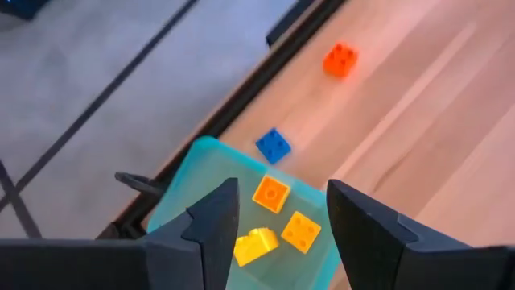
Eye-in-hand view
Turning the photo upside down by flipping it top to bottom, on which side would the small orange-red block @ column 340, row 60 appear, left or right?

right

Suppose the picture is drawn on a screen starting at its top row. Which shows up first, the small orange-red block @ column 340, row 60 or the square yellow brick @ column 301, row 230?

the small orange-red block

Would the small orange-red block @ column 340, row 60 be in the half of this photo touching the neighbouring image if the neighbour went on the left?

no

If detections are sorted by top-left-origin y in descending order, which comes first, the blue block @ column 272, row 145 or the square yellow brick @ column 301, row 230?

the square yellow brick

